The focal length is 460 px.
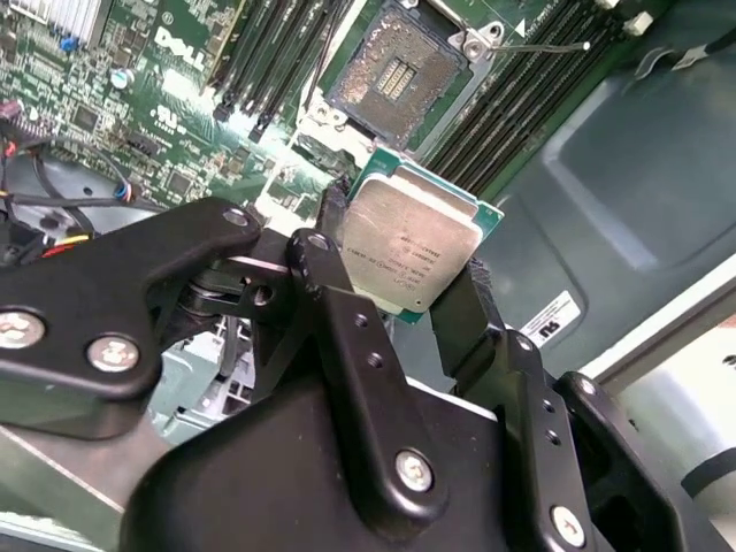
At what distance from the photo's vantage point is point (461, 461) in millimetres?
78

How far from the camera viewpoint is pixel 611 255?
0.596 feet

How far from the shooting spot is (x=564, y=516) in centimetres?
6.9

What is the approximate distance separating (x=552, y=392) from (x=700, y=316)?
74 millimetres

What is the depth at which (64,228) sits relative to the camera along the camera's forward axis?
0.975ft

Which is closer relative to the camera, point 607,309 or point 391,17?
point 607,309

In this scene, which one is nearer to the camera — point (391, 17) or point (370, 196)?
point (370, 196)

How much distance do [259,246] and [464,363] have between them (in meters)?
0.066

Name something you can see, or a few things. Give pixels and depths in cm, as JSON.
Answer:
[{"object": "cpu", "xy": [416, 230], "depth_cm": 14.2}]

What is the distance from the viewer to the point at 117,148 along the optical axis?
261 millimetres

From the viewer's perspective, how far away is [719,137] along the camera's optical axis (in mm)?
168

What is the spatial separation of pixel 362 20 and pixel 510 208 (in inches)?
5.05

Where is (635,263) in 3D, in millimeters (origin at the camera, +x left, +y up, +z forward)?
(-101, 4, 169)

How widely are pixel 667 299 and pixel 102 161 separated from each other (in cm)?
28.9

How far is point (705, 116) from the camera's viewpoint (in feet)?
0.585

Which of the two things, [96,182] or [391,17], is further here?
[96,182]

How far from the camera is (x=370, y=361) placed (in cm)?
8.0

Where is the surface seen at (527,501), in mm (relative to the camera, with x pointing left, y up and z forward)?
(-25, -35, 70)
